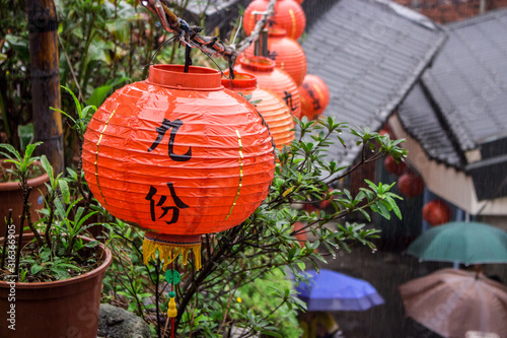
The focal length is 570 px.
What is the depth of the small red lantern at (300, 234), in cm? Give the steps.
Opposite edges: (295, 222), (304, 246)
True size ≈ 29.0 cm
Size in the image = sqrt((304 - 295)^2 + (246 - 222)^2) = 26 px
Depth = focal length * true size / size in the image = 570 * 29.0 / 26 = 635.8 cm
